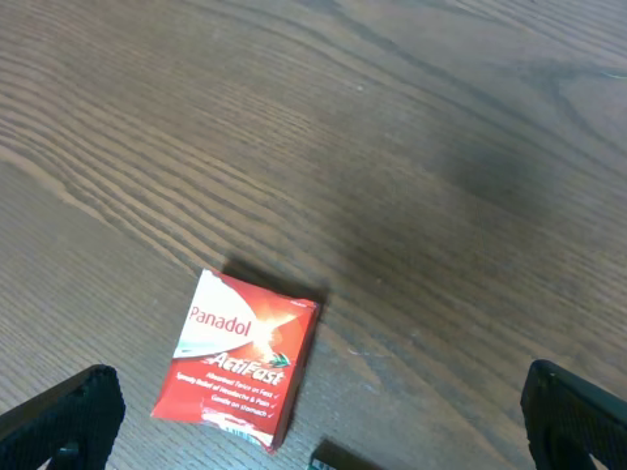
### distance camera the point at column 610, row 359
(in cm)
25.0 cm

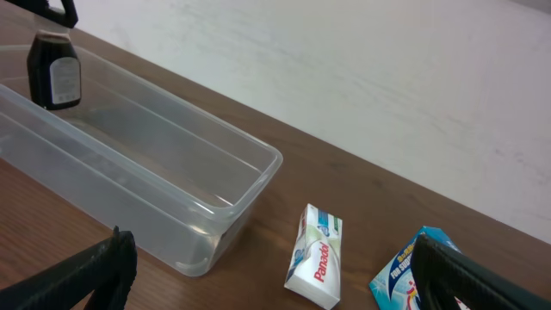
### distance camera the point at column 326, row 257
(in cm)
29.0 cm

